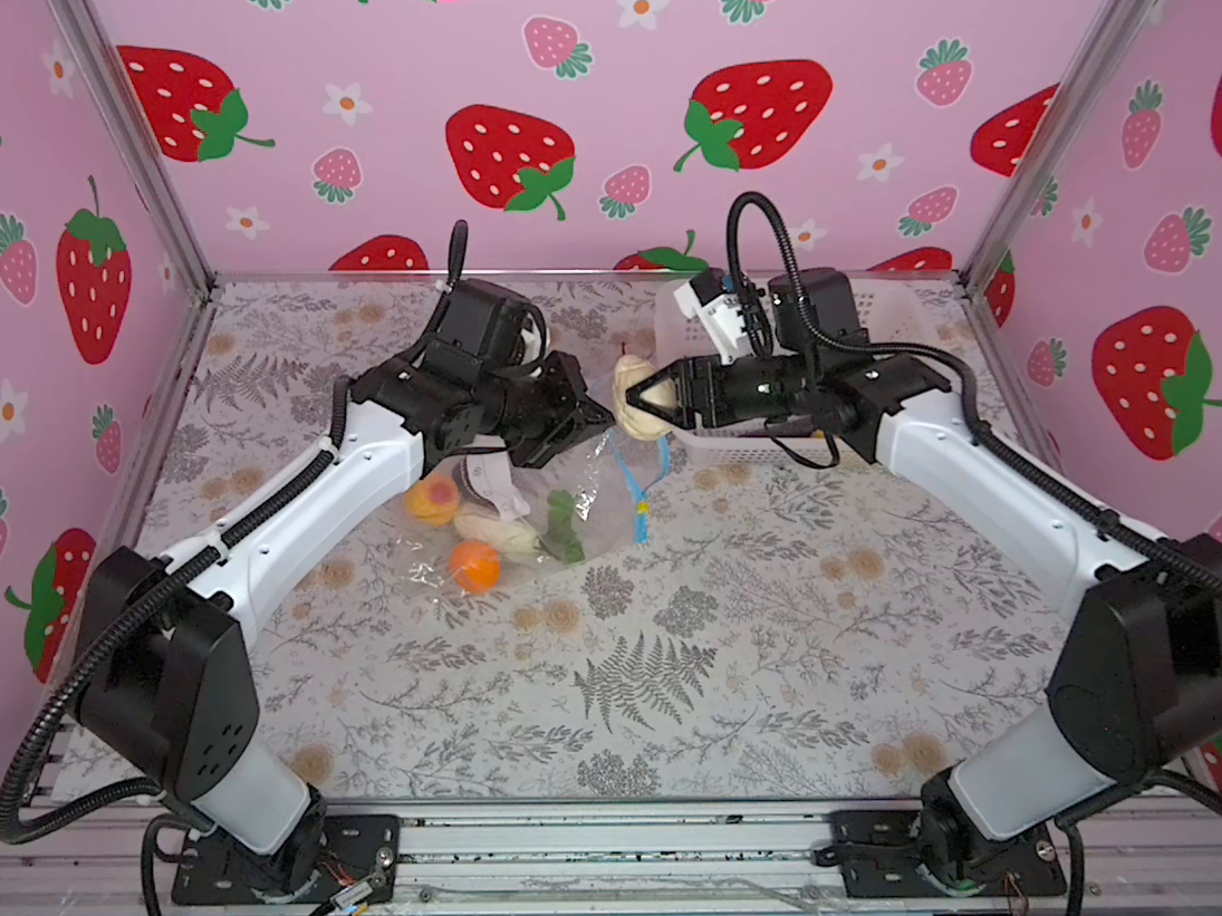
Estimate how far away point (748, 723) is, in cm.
83.9
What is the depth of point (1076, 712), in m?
0.484
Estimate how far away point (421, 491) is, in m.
0.919
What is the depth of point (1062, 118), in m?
1.037
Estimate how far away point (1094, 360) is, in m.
1.016
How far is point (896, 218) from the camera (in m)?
1.201
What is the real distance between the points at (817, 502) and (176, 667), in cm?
77.5
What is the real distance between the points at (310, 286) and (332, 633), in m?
0.544
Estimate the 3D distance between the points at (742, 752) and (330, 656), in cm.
44.3
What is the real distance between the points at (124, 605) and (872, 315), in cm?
96.7
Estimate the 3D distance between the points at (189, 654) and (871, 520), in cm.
80.5
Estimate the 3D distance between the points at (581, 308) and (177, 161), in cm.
59.7
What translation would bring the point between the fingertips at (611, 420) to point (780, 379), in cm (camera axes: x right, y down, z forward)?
14.4, -4.2, -8.2
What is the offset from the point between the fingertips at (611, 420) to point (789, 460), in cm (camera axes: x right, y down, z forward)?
15.8, 3.2, -6.0
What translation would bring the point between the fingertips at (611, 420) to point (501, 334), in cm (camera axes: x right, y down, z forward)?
-10.0, -8.1, -14.8
